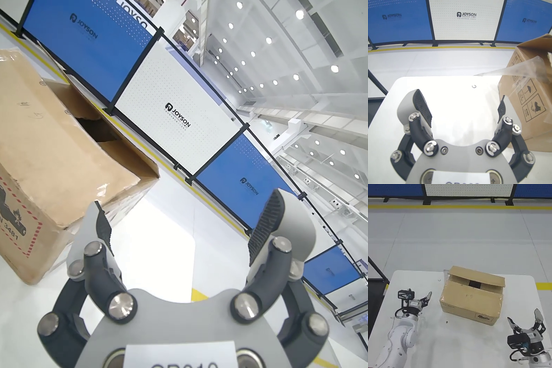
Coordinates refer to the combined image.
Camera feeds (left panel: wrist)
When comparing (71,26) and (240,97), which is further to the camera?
(240,97)

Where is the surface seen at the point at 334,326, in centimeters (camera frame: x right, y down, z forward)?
(267.7, 254.9, 262.2)

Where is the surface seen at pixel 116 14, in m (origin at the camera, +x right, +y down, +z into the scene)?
(-0.777, -1.919, 1.799)

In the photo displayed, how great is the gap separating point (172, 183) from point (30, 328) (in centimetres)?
192.7

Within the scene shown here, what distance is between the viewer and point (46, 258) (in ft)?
0.661

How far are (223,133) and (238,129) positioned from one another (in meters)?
0.222

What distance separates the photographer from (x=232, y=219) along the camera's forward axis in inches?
108.97

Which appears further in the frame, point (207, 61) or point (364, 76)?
point (207, 61)

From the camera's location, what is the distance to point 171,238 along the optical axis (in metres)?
0.524

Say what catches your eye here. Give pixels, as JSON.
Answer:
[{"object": "red-bordered hazard label", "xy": [5, 213]}]

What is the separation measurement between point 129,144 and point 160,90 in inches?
82.74

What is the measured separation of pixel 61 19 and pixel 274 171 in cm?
335.2

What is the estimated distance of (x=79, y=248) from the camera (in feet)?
0.290

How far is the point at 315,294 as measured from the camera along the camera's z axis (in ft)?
10.303

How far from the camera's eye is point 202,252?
5.337 ft

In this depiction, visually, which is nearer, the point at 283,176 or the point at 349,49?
the point at 283,176

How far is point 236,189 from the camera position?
263.1cm

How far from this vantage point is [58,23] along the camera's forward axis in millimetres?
1866
